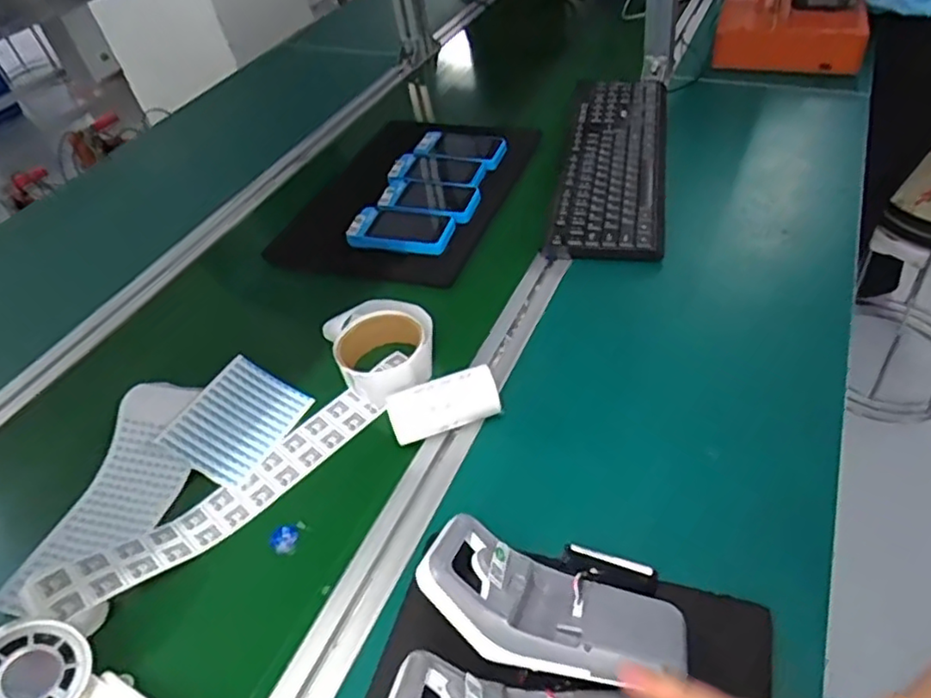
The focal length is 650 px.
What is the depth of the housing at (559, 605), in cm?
41.3
